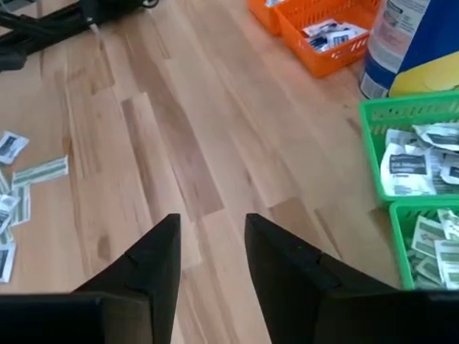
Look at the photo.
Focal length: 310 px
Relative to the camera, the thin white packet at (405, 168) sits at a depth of 290 mm.
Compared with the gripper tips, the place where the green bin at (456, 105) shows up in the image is higher.
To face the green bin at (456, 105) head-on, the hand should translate 261 mm right and 10 mm up.
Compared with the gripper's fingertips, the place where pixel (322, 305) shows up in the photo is lower.
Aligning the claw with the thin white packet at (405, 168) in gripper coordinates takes 196 mm right and 44 mm down.
